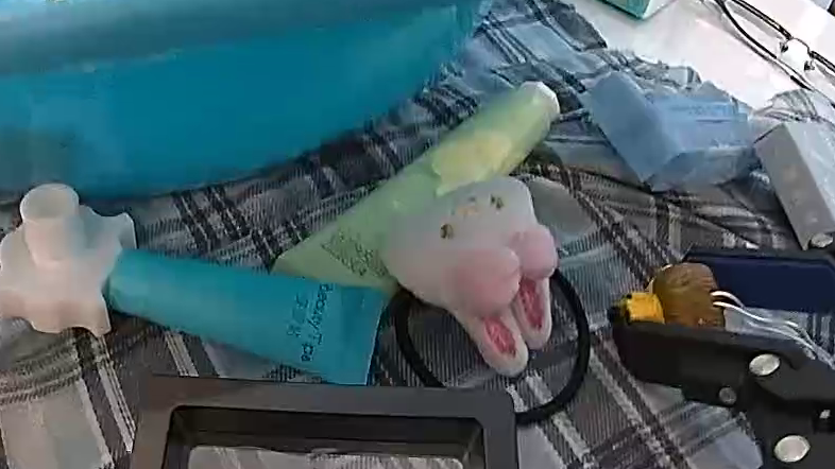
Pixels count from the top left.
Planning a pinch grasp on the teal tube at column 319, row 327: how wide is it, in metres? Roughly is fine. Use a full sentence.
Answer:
The physical width of the teal tube at column 319, row 327 comes out to 0.02 metres.
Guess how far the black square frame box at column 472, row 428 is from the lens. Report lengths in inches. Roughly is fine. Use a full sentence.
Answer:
Measured from the camera, the black square frame box at column 472, row 428 is 4 inches away.
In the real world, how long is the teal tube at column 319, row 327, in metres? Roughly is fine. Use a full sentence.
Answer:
Measured end to end, the teal tube at column 319, row 327 is approximately 0.07 metres.
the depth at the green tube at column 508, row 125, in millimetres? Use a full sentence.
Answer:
The camera sees the green tube at column 508, row 125 at a depth of 200 millimetres.
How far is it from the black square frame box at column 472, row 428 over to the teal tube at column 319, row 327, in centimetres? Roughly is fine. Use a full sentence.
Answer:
As the crow flies, the black square frame box at column 472, row 428 to the teal tube at column 319, row 327 is 6 centimetres.
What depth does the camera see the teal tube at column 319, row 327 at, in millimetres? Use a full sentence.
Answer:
Seen from the camera, the teal tube at column 319, row 327 lies at a depth of 165 millimetres.
